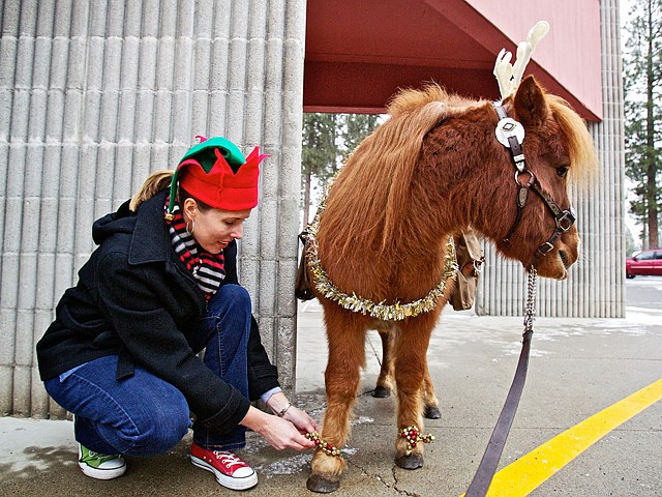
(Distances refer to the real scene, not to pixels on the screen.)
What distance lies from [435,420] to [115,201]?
235 cm

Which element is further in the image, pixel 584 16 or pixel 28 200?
pixel 584 16

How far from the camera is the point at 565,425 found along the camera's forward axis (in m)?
2.73

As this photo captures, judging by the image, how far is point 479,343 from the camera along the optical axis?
5.40 m

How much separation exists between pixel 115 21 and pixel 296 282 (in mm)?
1942

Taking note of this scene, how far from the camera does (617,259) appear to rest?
785cm

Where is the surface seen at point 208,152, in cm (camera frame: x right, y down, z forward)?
(-48, -37, 183)

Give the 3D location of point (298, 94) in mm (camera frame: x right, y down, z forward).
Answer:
(-196, -928, 2832)

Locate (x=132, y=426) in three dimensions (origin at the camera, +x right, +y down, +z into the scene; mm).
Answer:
(-728, 653, 1736)

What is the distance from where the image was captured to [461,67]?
6744mm

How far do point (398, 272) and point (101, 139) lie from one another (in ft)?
6.49

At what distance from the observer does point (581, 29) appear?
734cm

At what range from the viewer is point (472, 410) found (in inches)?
119

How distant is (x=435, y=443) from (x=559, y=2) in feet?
22.1

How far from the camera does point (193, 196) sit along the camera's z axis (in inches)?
70.7

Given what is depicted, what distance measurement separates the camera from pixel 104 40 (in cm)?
289

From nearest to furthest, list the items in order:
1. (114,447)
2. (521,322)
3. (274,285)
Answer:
(114,447) < (274,285) < (521,322)

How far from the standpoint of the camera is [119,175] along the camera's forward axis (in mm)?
2826

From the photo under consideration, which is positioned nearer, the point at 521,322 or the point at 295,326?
the point at 295,326

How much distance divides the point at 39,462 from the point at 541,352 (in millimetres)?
4408

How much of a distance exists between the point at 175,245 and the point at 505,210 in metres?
1.37

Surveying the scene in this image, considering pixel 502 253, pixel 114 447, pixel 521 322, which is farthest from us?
pixel 521 322

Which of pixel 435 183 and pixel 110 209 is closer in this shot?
pixel 435 183
